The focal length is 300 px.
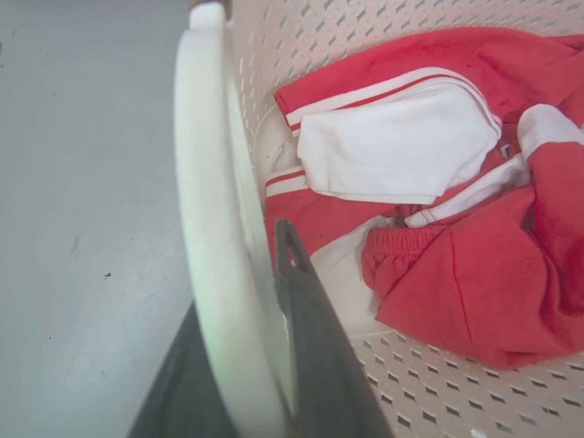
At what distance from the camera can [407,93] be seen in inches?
8.28

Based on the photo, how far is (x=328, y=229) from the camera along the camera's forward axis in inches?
8.77

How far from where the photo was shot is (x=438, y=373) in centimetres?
18.3

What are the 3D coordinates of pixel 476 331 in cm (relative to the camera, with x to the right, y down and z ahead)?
(11.2, 6.8, 19.0)

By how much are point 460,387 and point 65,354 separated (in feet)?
0.90

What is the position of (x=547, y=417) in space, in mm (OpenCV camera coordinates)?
(118, 92, 142)

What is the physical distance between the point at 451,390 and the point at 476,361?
35mm

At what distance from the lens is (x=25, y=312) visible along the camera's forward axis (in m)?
0.21

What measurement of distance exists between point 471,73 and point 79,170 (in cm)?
30.3

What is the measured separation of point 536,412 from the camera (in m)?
0.15

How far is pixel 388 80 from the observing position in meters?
0.21

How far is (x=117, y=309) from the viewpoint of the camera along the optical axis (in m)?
0.22

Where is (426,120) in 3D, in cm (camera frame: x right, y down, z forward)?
(9.1, -6.7, 20.6)

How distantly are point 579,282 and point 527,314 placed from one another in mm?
32

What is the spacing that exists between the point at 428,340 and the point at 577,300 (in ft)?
0.28

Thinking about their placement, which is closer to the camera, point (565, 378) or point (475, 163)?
point (565, 378)

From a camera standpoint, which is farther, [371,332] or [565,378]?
[371,332]

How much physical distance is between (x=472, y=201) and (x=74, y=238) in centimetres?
29.6

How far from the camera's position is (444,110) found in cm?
20.7

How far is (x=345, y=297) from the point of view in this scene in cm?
24.4
